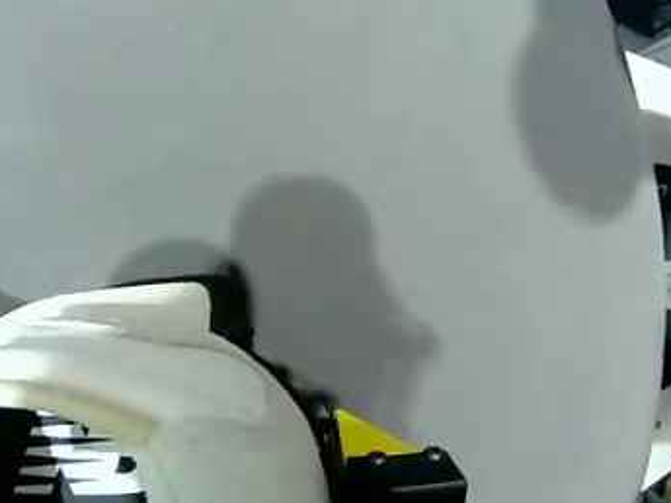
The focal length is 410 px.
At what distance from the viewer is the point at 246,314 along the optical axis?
196 millimetres

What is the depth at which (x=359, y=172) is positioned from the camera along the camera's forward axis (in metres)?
0.21

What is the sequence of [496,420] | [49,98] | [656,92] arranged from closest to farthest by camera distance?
[49,98] < [496,420] < [656,92]

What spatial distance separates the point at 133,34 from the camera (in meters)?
0.19

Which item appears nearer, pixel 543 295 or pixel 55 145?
pixel 55 145

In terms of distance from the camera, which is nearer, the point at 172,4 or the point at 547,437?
the point at 172,4

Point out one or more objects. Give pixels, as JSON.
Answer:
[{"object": "heel collar", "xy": [166, 441]}]

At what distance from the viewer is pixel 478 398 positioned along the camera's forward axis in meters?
0.22

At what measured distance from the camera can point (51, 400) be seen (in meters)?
0.07

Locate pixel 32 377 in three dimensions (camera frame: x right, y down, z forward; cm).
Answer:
(-6.9, 2.8, 7.2)

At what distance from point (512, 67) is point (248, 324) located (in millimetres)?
224

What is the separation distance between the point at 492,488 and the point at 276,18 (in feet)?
1.02

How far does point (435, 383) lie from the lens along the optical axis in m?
0.21

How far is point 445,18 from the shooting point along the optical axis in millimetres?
224

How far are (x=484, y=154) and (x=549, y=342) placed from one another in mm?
121

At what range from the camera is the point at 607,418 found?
23.9cm

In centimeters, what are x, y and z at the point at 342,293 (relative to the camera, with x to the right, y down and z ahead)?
(0.3, 2.1, 20.6)

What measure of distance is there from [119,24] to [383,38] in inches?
6.02
